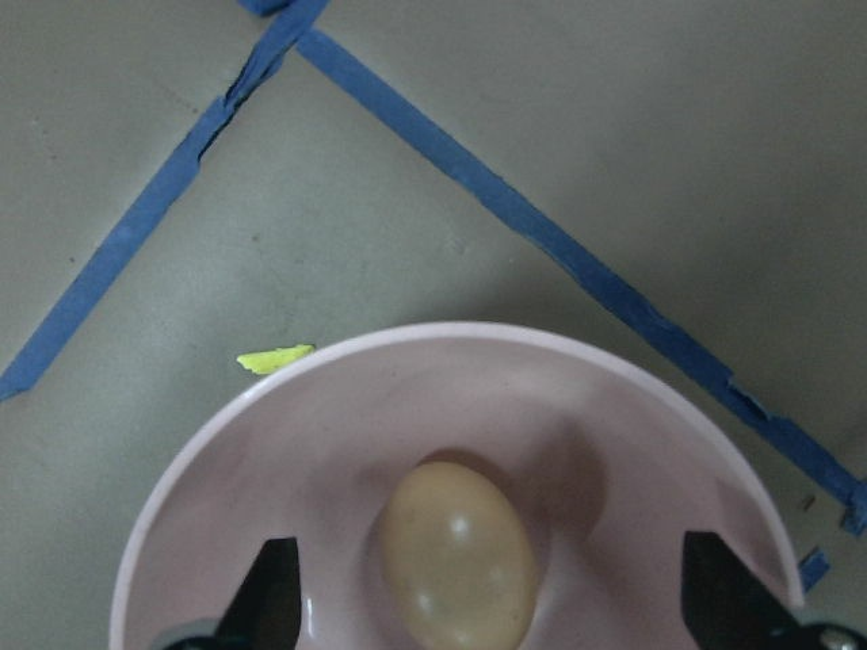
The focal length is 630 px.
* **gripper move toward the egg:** Left: 0.3 inches, down: 0.3 inches, forward: 0.3 inches.
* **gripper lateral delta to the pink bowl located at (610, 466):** Right: 1.4 inches.
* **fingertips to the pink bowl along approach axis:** 0.8 inches.
